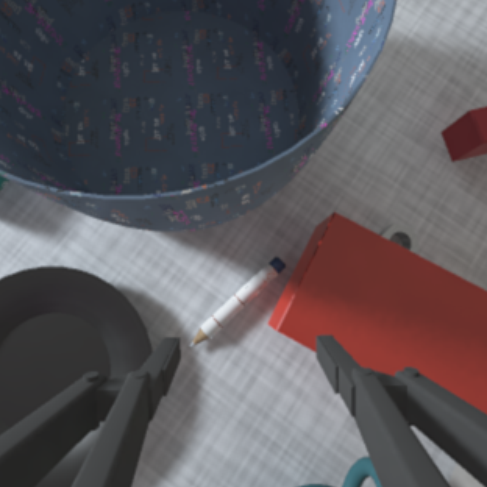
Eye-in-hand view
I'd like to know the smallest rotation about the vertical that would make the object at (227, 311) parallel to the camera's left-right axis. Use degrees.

43 deg

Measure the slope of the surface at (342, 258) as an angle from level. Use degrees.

0 deg

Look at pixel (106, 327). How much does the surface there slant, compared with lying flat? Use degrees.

26 deg

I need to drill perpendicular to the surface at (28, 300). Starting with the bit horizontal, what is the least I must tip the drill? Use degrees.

67 deg

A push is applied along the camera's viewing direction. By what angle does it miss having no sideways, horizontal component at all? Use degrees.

8 deg

